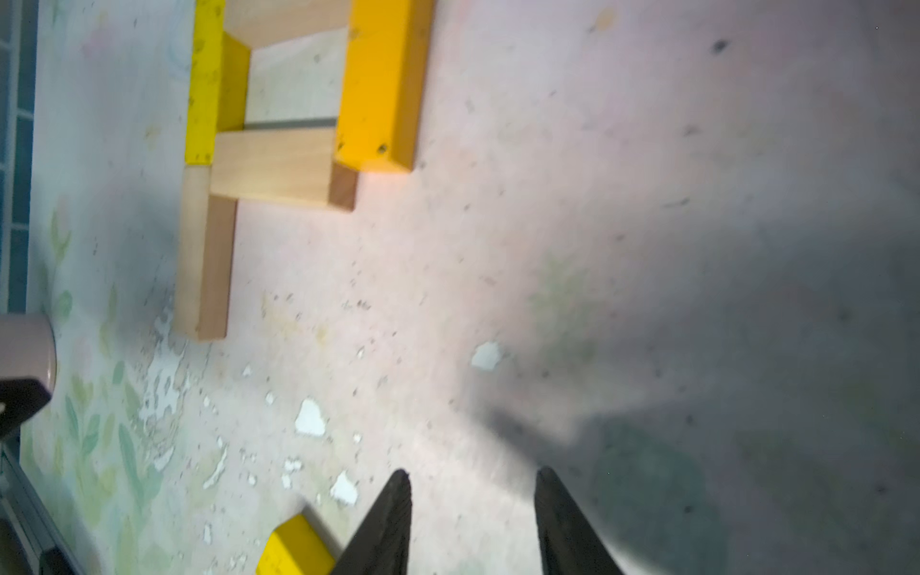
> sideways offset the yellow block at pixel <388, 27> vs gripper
Maybe 2.9 cm left.
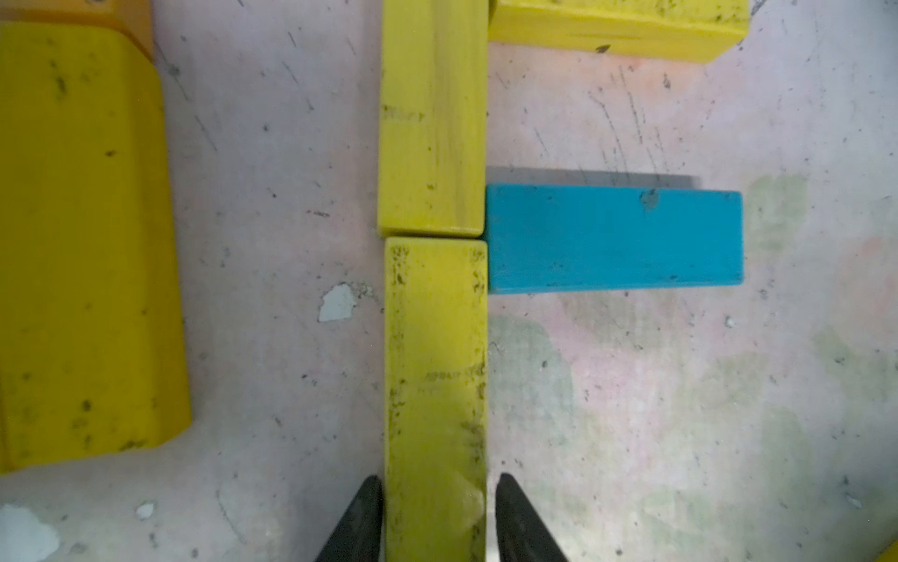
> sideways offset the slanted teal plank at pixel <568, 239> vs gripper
Maybe 3.8 cm right.
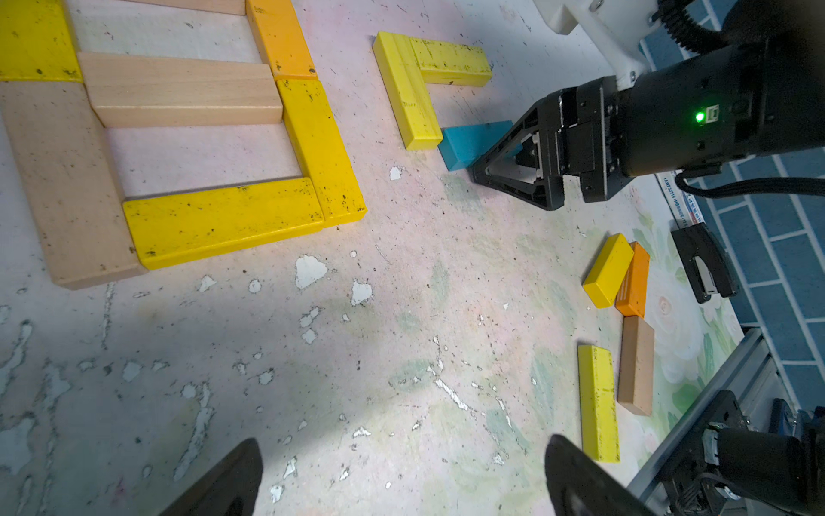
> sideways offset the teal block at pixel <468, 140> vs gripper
Maybe 5.5 cm right.
